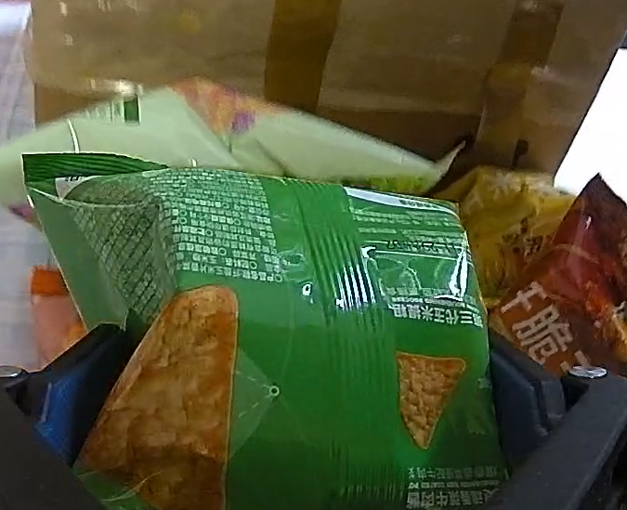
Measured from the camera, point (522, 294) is 225 millimetres away.
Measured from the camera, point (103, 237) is 136 millimetres away.
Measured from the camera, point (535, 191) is 303 millimetres away.
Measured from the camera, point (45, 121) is 301 millimetres away.
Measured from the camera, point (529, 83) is 326 millimetres away.
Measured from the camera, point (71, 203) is 142 millimetres away.
